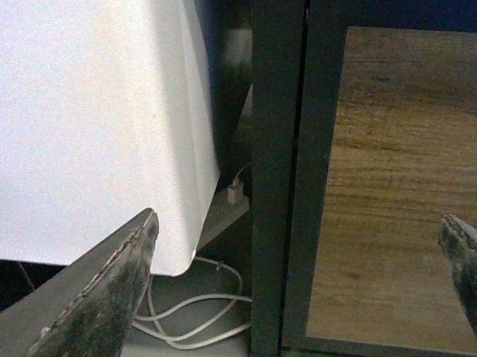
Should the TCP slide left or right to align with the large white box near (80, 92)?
Left

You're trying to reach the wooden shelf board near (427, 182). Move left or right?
Right

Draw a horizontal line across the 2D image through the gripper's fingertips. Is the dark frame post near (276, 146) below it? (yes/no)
No

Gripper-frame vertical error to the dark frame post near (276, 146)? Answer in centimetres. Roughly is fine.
Down by 8 cm

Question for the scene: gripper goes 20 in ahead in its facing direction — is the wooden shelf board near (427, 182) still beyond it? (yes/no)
No

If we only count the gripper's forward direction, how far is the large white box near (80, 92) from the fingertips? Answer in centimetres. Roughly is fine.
Roughly 15 cm

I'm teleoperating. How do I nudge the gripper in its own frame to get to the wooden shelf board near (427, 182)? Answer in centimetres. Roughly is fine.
Right by 15 cm, down by 13 cm, forward by 20 cm

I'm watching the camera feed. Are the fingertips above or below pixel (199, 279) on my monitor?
Above

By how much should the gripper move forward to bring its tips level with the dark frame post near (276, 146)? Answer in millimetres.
Roughly 192 mm

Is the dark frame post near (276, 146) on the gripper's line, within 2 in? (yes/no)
No

